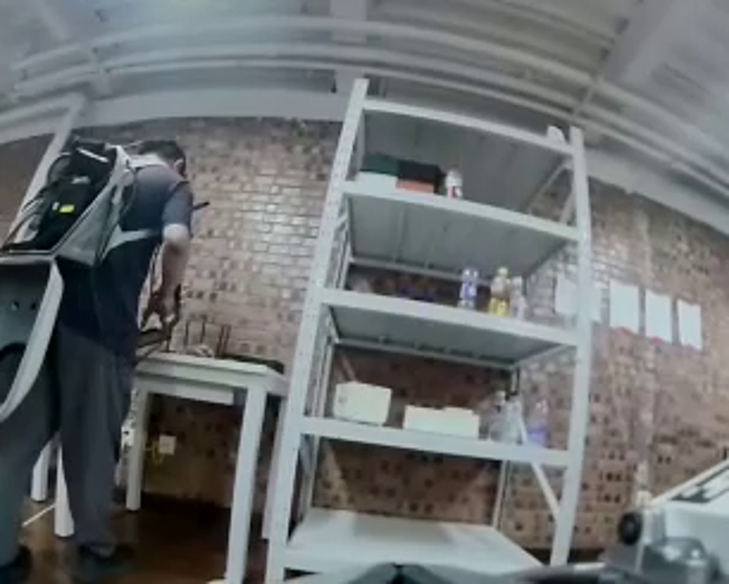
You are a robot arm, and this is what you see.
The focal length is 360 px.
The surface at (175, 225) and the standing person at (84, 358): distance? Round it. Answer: 0.5 metres
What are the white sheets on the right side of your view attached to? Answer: The white sheets are on the brick wall.
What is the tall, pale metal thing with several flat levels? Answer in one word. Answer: Shelf
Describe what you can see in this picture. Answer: A person wearing a backpack stands at a white table in a brick-walled room, beside a tall metal rack holding boxes and bottles.
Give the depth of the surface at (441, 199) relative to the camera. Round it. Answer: 1.2 metres
